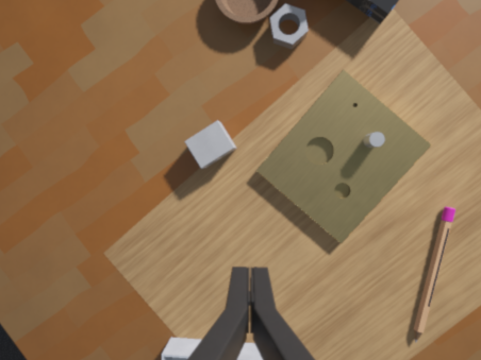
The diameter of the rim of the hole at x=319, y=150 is 0.027 metres.
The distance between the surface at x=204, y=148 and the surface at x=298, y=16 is 0.149 metres.
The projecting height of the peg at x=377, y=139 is 0.023 metres.
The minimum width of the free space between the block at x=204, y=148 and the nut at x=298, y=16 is 0.092 metres.
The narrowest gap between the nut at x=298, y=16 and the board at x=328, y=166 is 0.048 metres.
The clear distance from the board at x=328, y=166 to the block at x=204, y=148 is 0.029 metres.
